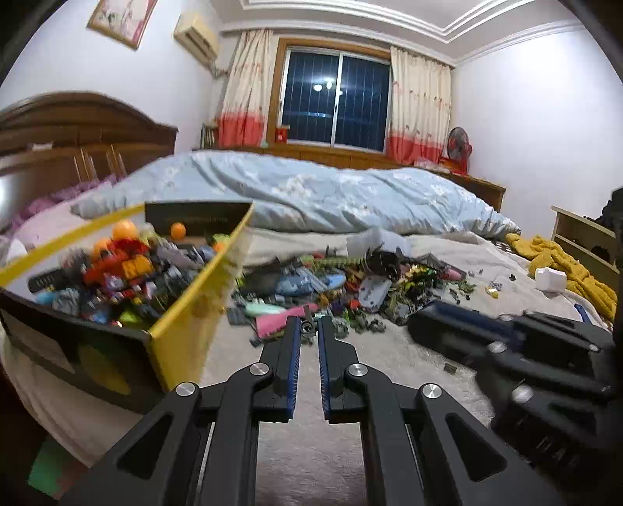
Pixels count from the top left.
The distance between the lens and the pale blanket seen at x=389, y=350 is 0.246 meters.
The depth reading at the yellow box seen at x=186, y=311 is 0.150 meters.
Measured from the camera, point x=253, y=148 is 2.328 meters away.
